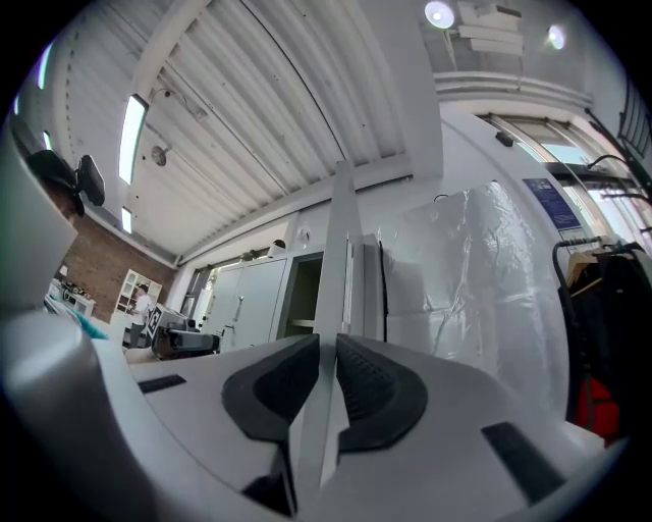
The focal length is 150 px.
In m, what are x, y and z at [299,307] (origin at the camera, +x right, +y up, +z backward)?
(-0.097, -0.165, -0.515)

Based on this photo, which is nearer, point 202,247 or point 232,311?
point 232,311

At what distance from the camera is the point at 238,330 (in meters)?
0.512

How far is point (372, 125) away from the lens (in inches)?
36.22

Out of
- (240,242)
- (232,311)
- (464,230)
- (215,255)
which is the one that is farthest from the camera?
(215,255)

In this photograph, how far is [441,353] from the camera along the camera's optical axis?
9.35 inches

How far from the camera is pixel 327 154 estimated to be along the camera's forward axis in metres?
1.189

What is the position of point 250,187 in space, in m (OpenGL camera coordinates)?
(-0.866, 0.819, -1.533)

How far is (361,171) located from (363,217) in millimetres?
435

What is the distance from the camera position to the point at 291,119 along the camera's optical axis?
0.925m

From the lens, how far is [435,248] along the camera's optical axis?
34.9 centimetres

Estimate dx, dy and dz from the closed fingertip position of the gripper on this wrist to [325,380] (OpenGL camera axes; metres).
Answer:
(0.006, -0.041, 0.005)

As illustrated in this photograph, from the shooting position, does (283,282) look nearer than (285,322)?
No

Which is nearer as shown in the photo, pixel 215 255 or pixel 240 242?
pixel 240 242

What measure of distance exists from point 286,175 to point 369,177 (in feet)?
2.679

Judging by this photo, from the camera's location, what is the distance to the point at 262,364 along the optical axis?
0.064 meters

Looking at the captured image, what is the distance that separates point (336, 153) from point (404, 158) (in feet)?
1.864

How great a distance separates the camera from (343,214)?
154 mm

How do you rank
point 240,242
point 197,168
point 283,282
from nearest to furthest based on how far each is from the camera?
point 283,282 → point 197,168 → point 240,242

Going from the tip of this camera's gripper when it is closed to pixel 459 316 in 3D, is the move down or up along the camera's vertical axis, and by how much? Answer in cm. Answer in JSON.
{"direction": "down", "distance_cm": 6.4}

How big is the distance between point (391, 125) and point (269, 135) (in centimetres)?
98.1

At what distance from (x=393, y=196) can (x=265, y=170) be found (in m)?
1.226

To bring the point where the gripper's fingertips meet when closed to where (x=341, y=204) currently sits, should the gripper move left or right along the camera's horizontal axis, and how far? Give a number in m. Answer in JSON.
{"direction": "right", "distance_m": 0.023}

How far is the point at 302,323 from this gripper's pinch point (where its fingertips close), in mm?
392

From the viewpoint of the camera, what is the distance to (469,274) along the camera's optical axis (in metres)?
0.272

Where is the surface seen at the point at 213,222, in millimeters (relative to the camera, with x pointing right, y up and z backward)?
(-1845, 602, -2133)

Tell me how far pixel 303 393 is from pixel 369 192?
4.466 feet
